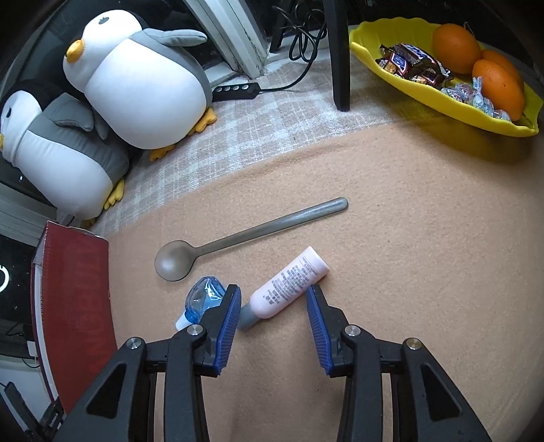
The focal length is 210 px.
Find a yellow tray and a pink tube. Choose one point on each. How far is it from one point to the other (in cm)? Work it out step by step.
Yellow tray: pixel (401, 85), depth: about 10.9 cm
Pink tube: pixel (289, 285), depth: about 11.9 cm
Offset in the image plane: about 17.2 cm
Depth offset = 11.9 - 10.9 = 1.0 cm
Total distance = sqrt(offset in the image plane^2 + depth offset^2) = sqrt(17.2^2 + 1.0^2) = 17.2 cm
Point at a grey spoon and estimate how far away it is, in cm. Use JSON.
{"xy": [238, 234], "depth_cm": 15.9}
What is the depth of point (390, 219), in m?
0.128
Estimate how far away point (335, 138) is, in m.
0.156
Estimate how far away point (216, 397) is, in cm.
13.3
